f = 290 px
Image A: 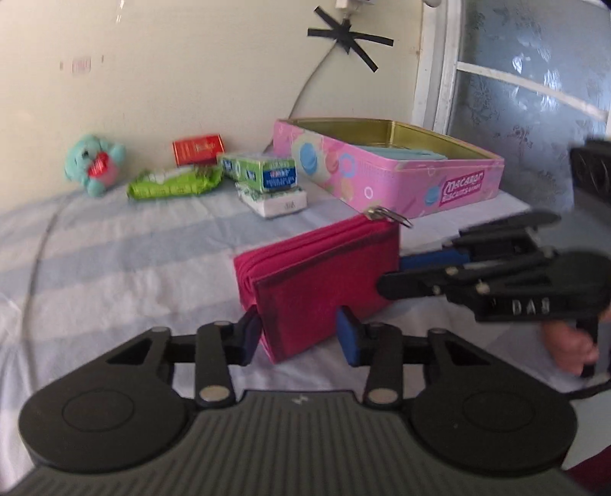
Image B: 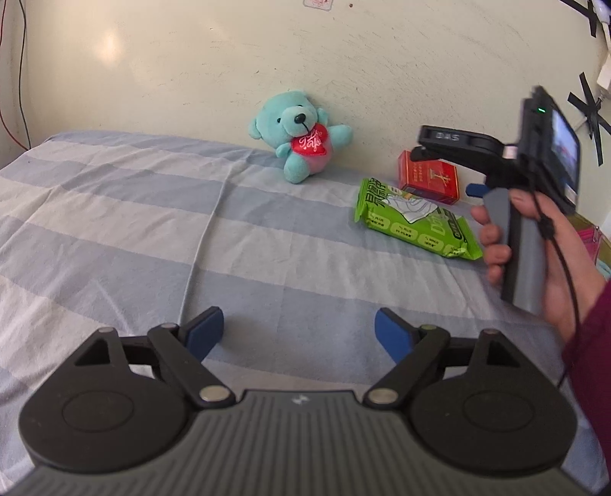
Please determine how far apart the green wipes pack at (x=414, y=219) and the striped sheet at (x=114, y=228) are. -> around 252 millimeters
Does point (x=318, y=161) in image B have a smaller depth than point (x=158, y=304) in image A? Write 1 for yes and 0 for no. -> 0
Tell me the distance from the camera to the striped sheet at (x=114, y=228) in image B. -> around 191 millimeters
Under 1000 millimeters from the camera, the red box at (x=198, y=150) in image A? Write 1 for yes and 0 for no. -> 1
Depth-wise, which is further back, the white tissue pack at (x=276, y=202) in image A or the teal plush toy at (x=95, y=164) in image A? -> the teal plush toy
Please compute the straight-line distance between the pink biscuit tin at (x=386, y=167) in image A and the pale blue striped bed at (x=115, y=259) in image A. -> around 268 millimeters
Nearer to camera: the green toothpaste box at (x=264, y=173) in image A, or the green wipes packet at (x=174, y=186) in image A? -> the green toothpaste box
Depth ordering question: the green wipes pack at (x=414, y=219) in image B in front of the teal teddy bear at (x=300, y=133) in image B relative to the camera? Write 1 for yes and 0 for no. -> 1
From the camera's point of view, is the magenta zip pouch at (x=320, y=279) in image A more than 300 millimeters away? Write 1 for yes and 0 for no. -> 0
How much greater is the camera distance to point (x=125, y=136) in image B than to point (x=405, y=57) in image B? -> around 61 millimeters
